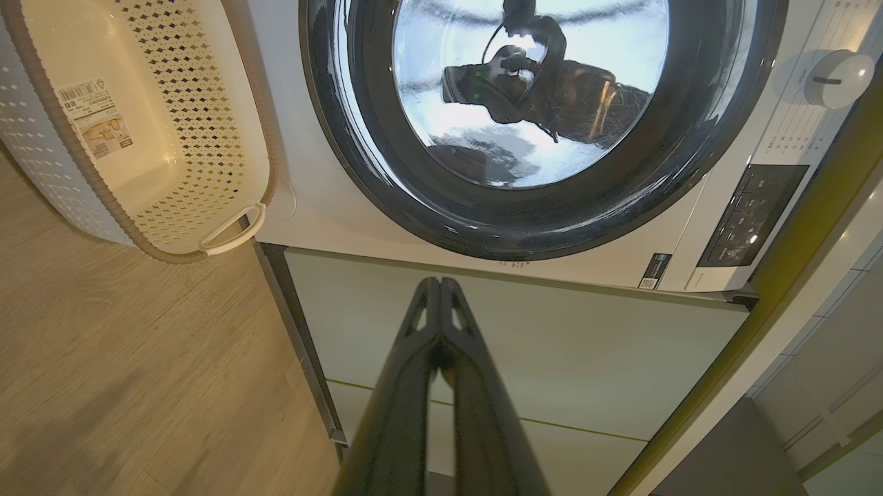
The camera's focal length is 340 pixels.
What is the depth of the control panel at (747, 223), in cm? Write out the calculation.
Physical span ≈ 14.4 cm
Endpoints: (726, 266), (778, 165)
Span in the image = √((778 − 726)² + (266 − 165)²) = 114 px
Distance = focal length × physical span / span in the image = 340 × 14.4 / 114 = 42.9 cm
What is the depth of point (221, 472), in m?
0.634
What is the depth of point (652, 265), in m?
0.474
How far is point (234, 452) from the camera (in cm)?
67.0
